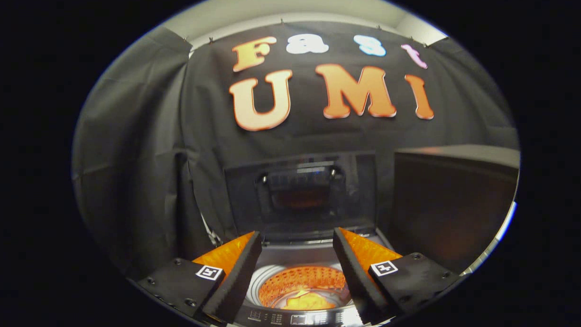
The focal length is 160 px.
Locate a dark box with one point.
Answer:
(453, 202)

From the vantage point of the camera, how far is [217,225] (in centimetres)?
76.0

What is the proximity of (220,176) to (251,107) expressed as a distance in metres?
0.446

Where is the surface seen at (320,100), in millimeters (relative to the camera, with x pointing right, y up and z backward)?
(133, 331, -650)

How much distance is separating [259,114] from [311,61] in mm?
422

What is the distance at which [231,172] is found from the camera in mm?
387

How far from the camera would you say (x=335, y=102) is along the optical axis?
0.640 meters

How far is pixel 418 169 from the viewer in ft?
0.761

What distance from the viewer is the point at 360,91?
0.612m

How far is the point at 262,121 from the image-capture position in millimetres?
708

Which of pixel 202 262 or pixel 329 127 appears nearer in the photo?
pixel 202 262

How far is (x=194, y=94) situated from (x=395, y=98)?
1107 millimetres

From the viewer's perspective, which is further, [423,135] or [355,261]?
[423,135]

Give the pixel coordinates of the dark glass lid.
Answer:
(301, 193)

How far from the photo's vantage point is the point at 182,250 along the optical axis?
1.732 feet

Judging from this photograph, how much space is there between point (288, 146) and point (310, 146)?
3.90 inches

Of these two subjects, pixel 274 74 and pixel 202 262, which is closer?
pixel 202 262

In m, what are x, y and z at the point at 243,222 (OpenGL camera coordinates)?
(-0.136, -0.192, -0.399)

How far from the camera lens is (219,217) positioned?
0.779 meters
